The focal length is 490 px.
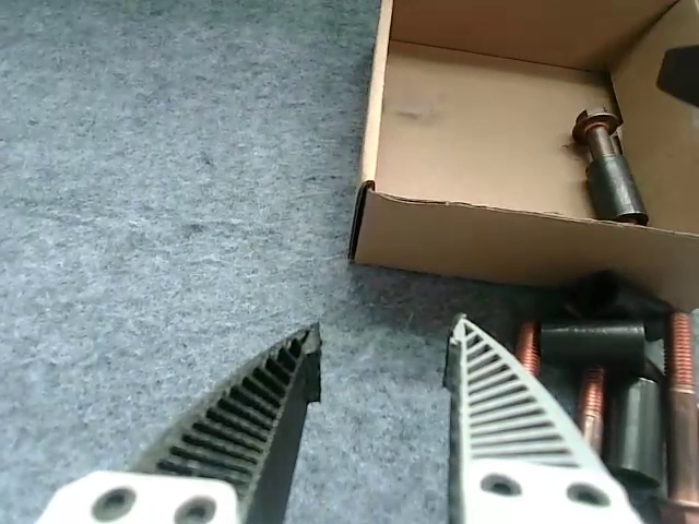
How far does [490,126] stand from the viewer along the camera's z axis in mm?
250

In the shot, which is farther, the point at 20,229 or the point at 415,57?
the point at 415,57

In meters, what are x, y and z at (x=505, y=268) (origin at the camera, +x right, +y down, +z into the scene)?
(0.061, 0.002, 0.193)

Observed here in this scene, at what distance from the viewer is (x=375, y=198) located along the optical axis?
163 millimetres

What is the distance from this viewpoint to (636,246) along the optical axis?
0.17m

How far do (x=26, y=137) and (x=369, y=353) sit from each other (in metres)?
0.18

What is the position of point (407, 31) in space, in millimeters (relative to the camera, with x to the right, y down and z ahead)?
(33, -130, 278)

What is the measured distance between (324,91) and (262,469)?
213 millimetres

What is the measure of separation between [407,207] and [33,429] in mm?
145

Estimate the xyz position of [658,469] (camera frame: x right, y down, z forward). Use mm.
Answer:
(100, 67, 159)

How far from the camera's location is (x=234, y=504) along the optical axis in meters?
0.07

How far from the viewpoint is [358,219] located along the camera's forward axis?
0.590ft

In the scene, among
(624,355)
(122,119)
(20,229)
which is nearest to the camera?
(624,355)

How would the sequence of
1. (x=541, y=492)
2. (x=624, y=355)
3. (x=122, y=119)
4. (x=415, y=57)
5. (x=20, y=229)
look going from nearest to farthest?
(x=541, y=492)
(x=624, y=355)
(x=20, y=229)
(x=122, y=119)
(x=415, y=57)

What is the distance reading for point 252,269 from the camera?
200 millimetres

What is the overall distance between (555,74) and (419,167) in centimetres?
10.9

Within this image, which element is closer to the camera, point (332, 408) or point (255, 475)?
point (255, 475)

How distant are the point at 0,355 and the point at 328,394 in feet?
0.39

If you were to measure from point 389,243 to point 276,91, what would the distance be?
0.387 ft

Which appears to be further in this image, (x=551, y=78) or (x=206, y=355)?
(x=551, y=78)

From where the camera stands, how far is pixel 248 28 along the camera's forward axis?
278 mm

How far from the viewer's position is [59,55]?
255mm

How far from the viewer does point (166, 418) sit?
0.555ft
